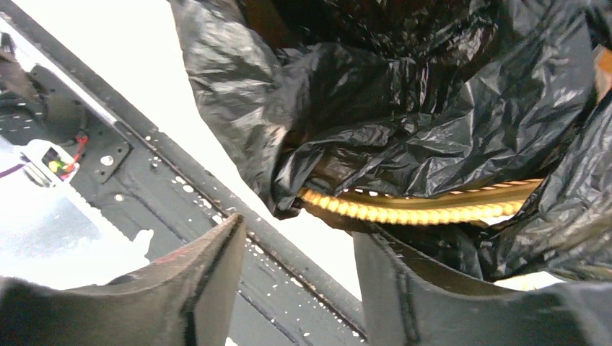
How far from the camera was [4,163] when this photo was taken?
45.8 centimetres

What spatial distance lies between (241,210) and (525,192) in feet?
1.16

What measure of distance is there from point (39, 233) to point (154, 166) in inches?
7.87

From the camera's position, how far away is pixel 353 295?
38.7 cm

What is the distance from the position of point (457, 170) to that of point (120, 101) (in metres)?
0.48

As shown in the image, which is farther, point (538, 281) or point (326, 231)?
point (326, 231)

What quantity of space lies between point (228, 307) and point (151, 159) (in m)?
0.37

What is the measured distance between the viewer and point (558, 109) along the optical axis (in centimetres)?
8.2

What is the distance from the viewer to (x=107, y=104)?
1.459 feet

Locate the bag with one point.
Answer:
(432, 109)

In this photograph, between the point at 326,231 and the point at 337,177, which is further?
the point at 326,231

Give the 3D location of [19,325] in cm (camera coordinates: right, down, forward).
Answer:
(-3.2, 1.7, 3.4)

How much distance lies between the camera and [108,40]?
17.63 inches

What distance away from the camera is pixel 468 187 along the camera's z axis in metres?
0.09

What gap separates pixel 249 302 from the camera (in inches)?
15.75

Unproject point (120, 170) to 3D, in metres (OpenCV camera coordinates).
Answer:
(-0.260, -0.007, 0.433)

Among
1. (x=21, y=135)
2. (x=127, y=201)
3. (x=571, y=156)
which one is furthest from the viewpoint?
(x=127, y=201)

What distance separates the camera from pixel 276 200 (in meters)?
0.10
